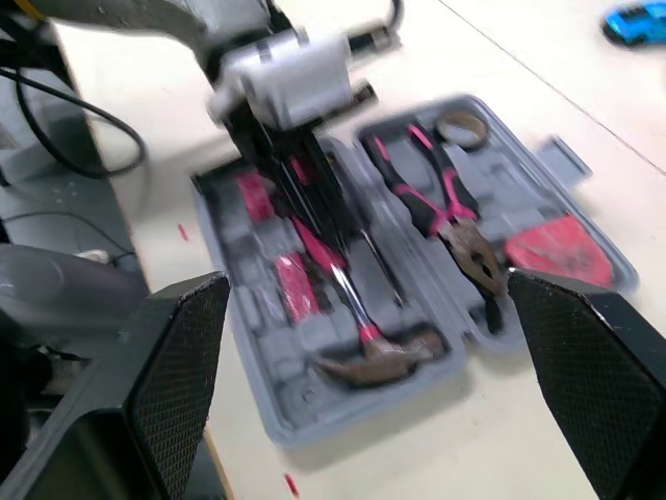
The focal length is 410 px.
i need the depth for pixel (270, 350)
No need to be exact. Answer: Close to 241 millimetres.
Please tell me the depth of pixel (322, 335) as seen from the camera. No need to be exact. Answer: Maybe 239 millimetres.
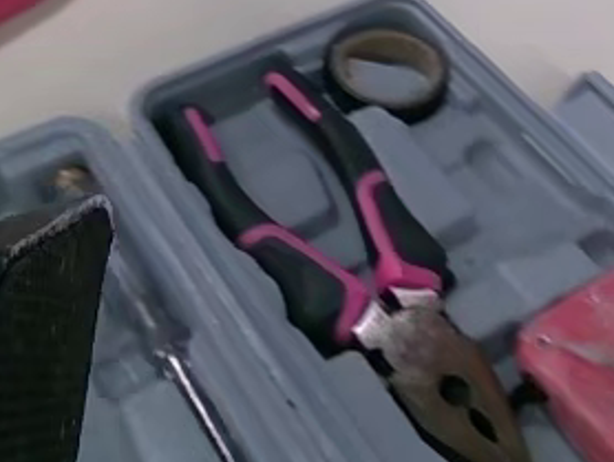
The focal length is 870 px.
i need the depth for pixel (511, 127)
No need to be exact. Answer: Close to 291 millimetres.
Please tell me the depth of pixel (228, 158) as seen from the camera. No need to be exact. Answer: Maybe 280 millimetres.
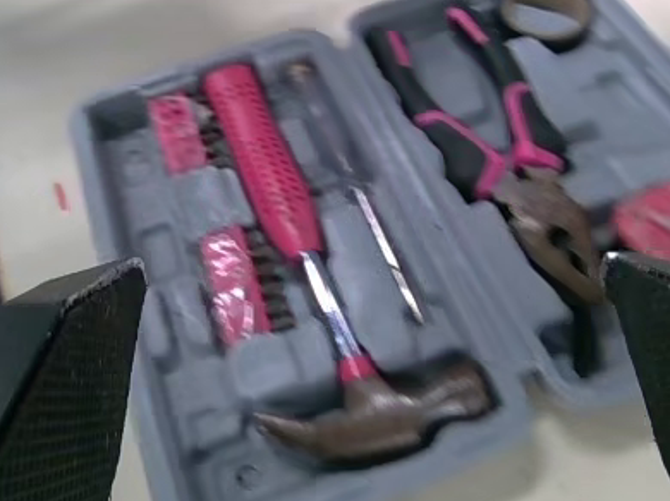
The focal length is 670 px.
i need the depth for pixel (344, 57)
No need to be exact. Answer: Close to 297 millimetres.
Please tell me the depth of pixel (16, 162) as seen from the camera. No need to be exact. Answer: Maybe 302 millimetres.
